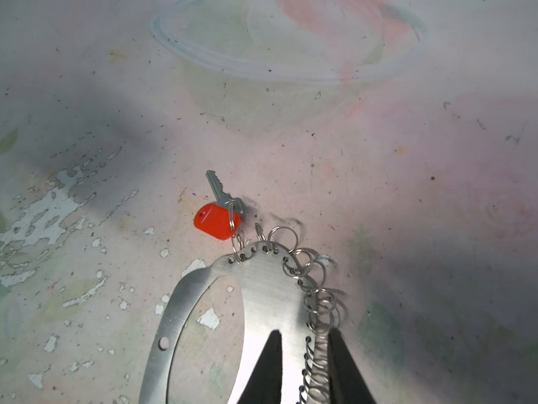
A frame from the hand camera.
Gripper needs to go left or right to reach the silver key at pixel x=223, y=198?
left
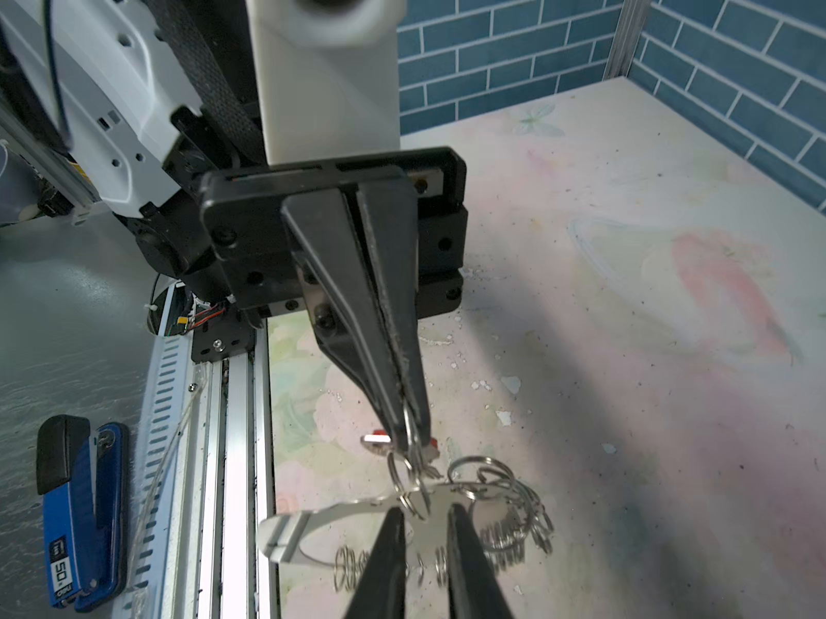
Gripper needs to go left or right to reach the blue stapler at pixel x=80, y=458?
left
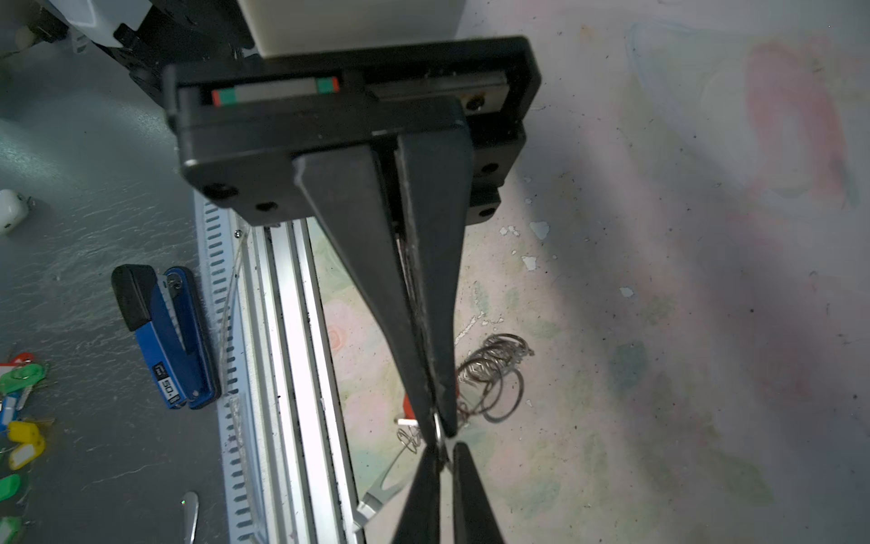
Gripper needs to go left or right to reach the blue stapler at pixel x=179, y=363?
left
